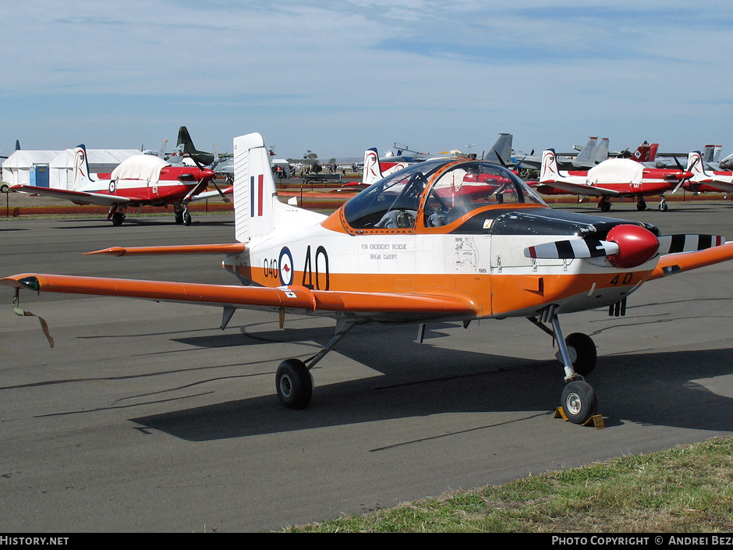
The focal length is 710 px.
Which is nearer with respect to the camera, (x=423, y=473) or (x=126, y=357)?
(x=423, y=473)

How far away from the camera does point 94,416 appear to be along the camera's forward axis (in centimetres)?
613

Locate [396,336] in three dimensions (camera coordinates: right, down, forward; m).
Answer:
(0.41, 0.83, 9.64)

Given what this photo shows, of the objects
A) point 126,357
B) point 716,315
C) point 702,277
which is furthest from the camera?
point 702,277

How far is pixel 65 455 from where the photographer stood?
17.1 ft

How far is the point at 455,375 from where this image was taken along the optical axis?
755 centimetres

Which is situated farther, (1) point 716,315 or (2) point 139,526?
(1) point 716,315

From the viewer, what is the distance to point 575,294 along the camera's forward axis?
5.65 m

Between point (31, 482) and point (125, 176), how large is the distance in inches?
1207

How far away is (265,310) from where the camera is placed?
6.10 meters

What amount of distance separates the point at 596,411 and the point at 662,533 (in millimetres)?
2010

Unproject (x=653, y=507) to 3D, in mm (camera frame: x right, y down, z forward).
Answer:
(1671, 1355, 4136)

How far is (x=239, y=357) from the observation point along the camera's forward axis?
27.6 ft

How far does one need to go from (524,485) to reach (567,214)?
8.32 feet

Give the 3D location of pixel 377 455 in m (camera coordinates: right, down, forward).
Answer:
(0.08, 1.32, 5.23)

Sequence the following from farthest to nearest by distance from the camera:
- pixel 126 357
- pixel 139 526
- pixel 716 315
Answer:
pixel 716 315, pixel 126 357, pixel 139 526

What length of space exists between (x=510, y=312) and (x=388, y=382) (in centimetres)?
182

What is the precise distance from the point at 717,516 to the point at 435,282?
10.1 ft

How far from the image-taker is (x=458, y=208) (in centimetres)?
633

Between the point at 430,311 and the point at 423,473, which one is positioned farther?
the point at 430,311

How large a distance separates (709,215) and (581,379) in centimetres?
3389

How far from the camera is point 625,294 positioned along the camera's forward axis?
19.3ft

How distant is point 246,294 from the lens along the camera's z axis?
5735 millimetres
